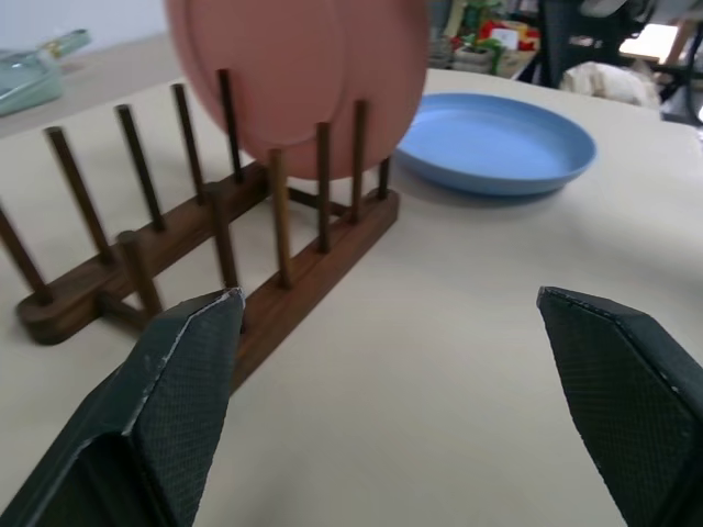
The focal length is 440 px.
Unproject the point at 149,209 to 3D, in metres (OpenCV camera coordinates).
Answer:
(-0.123, -0.034, 0.263)

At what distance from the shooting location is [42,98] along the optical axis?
0.47 metres

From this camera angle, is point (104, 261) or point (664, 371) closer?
point (664, 371)

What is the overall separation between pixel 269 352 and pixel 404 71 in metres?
0.17

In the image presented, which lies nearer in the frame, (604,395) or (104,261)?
(604,395)

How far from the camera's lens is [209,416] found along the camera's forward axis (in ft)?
0.26

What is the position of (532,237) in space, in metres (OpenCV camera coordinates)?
(0.127, -0.020, 0.305)

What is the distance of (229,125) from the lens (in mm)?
295

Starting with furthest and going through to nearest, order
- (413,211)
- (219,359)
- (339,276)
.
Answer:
(413,211)
(339,276)
(219,359)

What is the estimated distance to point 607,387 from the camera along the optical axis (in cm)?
7.6

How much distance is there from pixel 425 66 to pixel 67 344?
23.7cm

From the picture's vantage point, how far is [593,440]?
8.2 cm

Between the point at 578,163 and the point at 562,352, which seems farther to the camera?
the point at 578,163

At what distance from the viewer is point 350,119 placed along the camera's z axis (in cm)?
25.8

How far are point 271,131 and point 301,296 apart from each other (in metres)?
0.12

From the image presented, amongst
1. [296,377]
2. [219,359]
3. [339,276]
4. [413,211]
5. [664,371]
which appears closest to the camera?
[664,371]

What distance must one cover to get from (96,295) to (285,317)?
0.345 feet

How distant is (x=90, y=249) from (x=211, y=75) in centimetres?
14.1

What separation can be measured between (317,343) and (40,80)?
18.80 inches

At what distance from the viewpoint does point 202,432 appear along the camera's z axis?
0.08 meters

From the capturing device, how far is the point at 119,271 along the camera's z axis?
0.25 m

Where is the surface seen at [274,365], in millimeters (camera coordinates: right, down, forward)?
(-39, 49, 215)

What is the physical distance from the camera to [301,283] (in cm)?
24.1
